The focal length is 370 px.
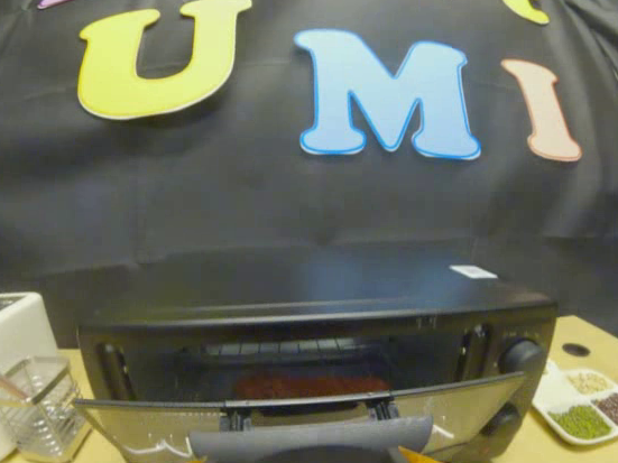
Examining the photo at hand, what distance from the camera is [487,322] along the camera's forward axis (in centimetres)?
22.6

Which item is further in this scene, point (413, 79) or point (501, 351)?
point (413, 79)

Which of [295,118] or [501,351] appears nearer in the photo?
[501,351]

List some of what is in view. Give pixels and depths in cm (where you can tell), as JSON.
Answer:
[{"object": "black electric oven", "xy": [313, 318], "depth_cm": 21.3}, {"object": "door handle", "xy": [313, 442], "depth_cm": 12.5}, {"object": "clear square container", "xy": [38, 408]}]

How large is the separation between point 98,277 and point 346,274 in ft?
1.625

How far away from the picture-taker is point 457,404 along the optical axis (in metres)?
0.146

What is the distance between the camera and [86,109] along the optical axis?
0.545 meters

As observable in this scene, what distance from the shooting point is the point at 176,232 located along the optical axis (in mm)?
602

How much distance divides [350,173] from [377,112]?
0.151 m

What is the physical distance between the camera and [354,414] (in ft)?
0.462

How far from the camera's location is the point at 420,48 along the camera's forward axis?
66.2 centimetres

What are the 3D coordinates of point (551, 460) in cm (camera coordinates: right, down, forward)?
(27.9, 26.3, 24.9)

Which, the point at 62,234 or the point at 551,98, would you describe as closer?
the point at 62,234

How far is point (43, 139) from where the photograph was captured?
0.528 meters

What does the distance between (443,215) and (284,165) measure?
31.8 cm

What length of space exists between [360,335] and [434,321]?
0.052 metres

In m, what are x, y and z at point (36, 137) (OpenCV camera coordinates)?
(-0.509, -0.240, 0.524)

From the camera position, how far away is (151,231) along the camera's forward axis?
59.1cm
